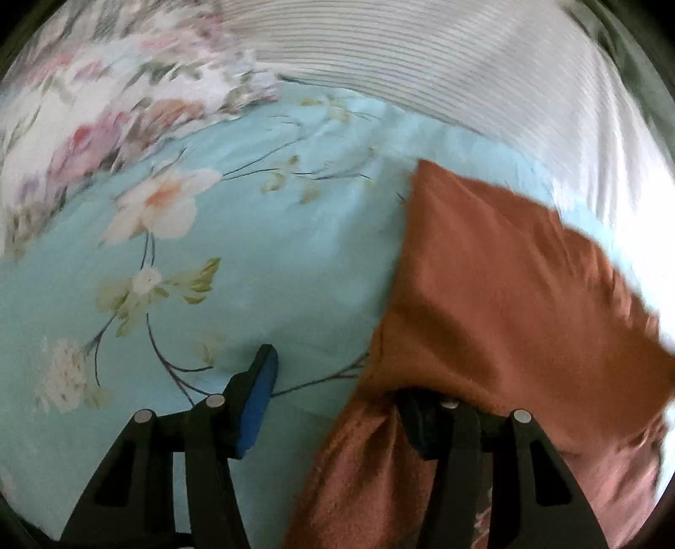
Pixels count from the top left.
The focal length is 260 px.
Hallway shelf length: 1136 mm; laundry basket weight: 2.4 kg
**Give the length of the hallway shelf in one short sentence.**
The hallway shelf is 1136 mm long.

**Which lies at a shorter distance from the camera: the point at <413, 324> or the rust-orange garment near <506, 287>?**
the point at <413, 324>

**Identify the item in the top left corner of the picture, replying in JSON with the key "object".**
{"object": "white fabric with a pink floral print"}

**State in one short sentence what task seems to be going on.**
A gripper seems to be handling or folding a piece of cloth.

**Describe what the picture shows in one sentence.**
A black two-fingered gripper is at a rust-orange cloth lying on a light blue floral sheet, with a pink floral fabric and a pale striped fabric behind it.

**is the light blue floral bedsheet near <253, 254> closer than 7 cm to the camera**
no

